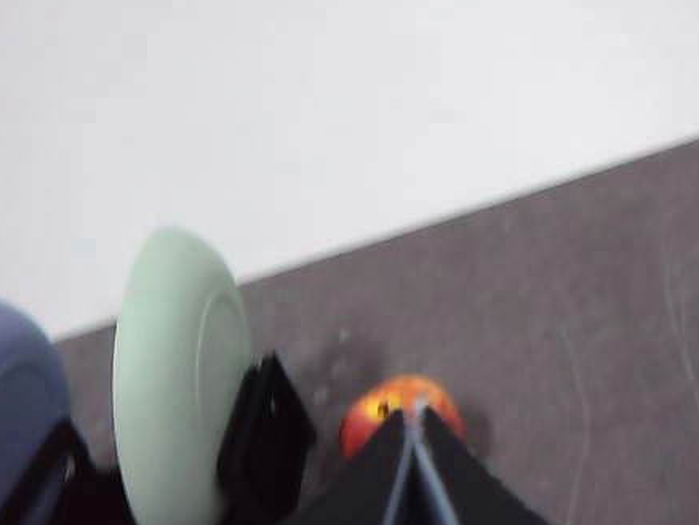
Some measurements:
1. Please tell me the depth of the surface at (210, 15) as seen from the camera. In inches, please.
27.4 inches, roughly.
2. Which sits further from the lens, the surface at (597, 476) or the surface at (507, 340)?
The surface at (507, 340) is more distant.
3. the depth at the surface at (79, 386) (inches)?
I'd estimate 29.3 inches.
4. From this vantage point, how far off is the surface at (114, 80) (inches)?
Its depth is about 28.8 inches.
